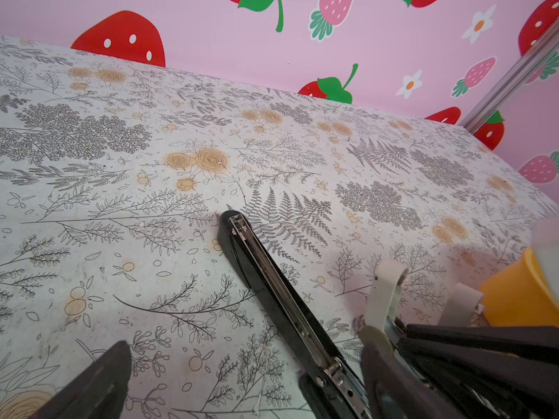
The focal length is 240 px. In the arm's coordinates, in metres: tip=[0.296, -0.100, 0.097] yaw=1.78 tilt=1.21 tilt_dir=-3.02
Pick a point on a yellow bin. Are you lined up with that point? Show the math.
Yellow bin: at (518, 301)
Going straight down, the gripper lands at: (215, 392)
Gap right in the image ≈ 0.279 m
Gap up in the image ≈ 0.068 m
Image right, in the arm's axes = (cos(yaw), sin(yaw)) = (cos(1.78), sin(1.78)) = (-0.208, 0.978)
Image up, in the arm's axes = (-sin(yaw), cos(yaw)) = (-0.978, -0.208)
Move = gap right × image right + gap up × image up = 0.279 × (-0.208, 0.978) + 0.068 × (-0.978, -0.208) = (-0.125, 0.259) m
Target = tip + move = (0.296, -0.100) + (-0.125, 0.259) = (0.171, 0.159) m
Length of the move = √((-0.125)² + 0.259²) = 0.288 m
Lined up (within 0.02 m)? 0.288 ≥ 0.02, so no
